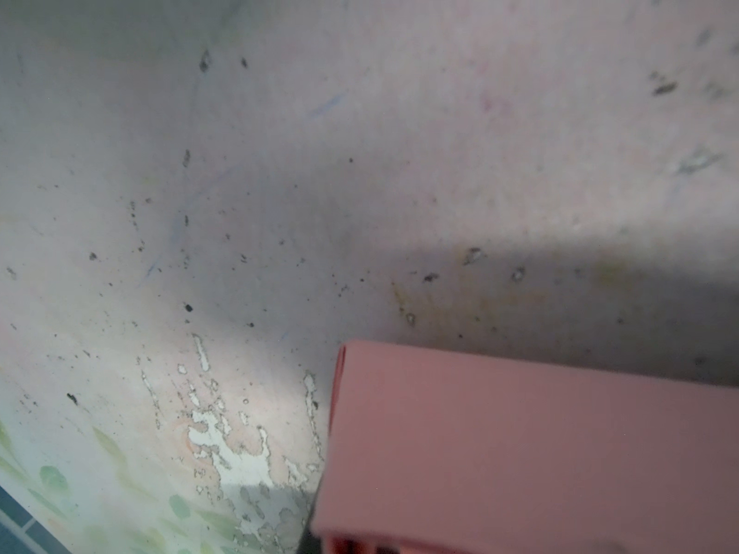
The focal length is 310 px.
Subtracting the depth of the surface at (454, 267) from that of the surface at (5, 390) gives 9.1 centimeters.
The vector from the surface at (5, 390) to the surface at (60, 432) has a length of 4.1 centimeters.
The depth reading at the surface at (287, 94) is 7.3 centimeters.
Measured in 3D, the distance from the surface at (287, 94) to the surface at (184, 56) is 2.7 centimeters.
